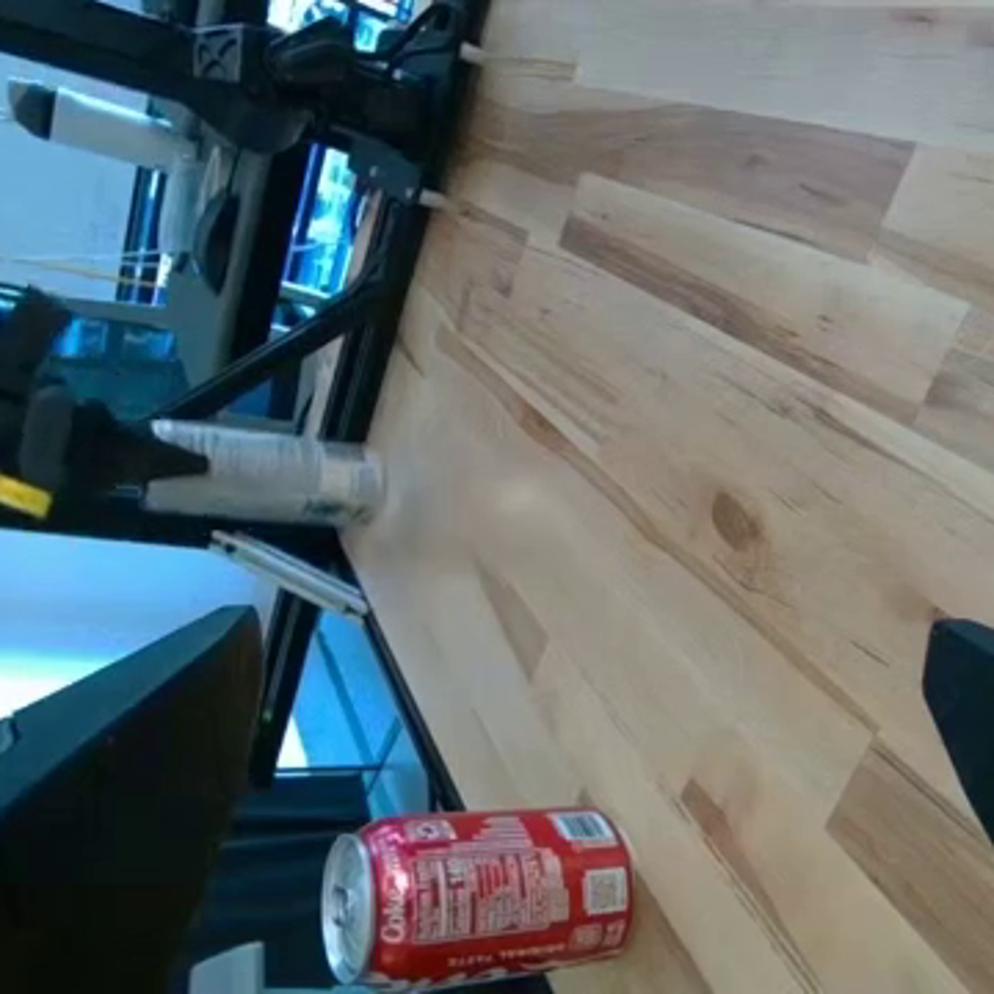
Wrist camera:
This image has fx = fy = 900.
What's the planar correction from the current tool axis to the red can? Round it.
3 cm to the left, 21 cm down
